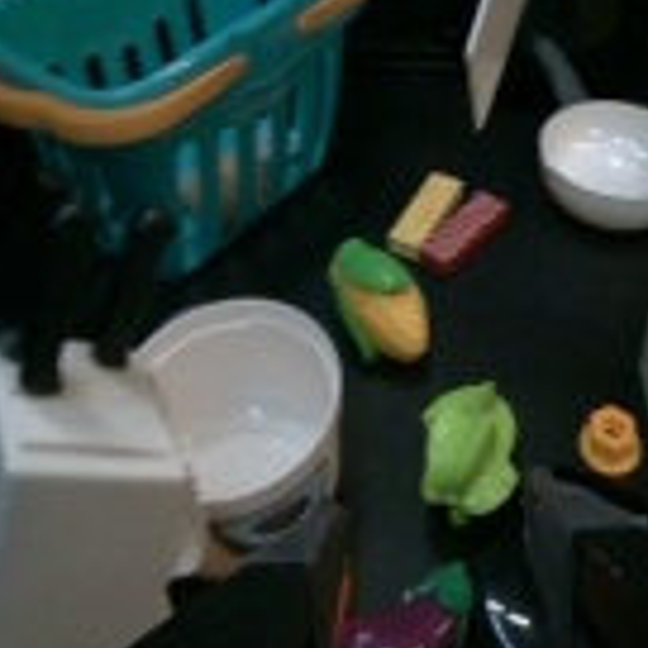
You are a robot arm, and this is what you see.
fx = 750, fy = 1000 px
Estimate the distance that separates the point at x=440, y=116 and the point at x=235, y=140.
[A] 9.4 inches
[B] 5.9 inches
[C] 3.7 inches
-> A
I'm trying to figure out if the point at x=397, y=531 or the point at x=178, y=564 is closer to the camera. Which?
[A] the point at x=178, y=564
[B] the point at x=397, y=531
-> A
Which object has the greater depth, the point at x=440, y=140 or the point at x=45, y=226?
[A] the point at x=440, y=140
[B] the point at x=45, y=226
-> A
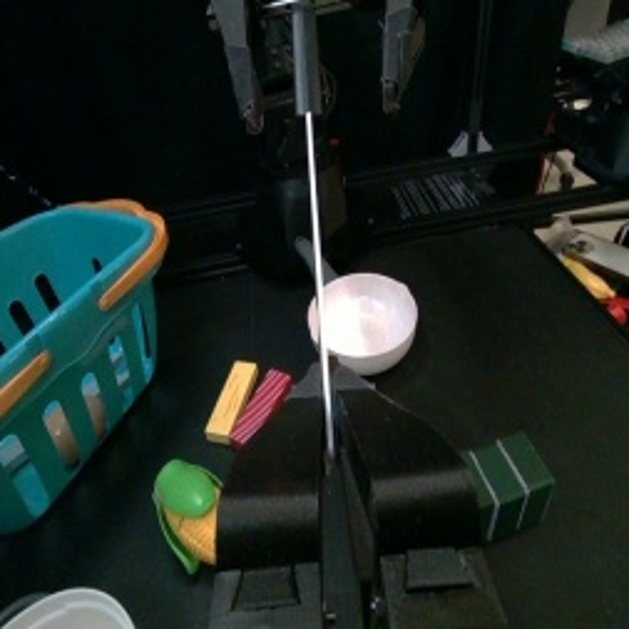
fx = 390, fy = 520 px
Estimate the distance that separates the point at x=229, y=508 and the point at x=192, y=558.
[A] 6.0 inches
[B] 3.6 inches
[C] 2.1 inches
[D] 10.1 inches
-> D
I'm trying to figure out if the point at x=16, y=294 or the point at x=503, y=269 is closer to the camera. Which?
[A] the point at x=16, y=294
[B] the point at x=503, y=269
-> A
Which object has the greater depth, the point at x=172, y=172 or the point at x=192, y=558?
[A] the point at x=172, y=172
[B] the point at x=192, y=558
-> A
